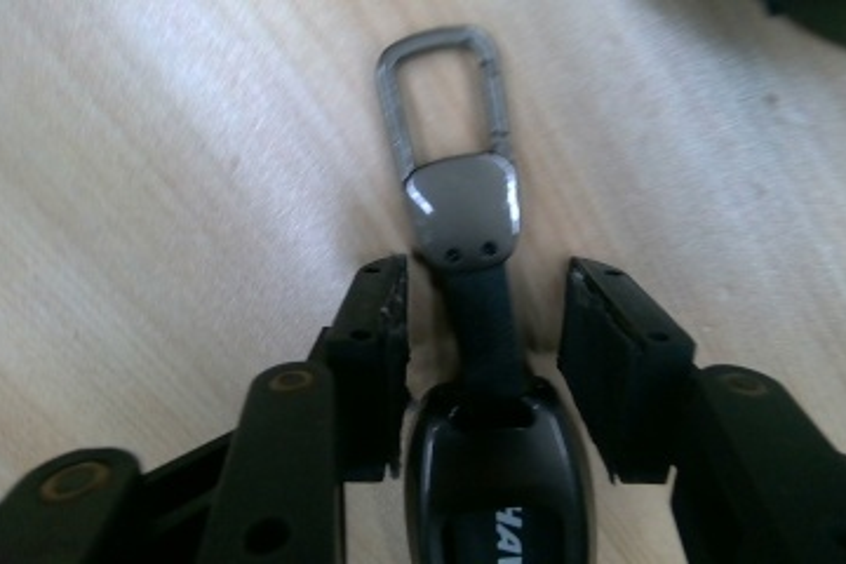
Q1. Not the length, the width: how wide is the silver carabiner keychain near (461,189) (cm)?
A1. 2.1 cm.

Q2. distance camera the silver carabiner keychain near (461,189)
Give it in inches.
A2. 3.3 in.

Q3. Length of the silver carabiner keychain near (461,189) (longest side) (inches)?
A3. 1.7 in.

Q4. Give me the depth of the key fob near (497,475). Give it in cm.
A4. 8.5 cm.

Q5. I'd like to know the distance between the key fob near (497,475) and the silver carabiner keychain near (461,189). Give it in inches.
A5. 1.9 in.

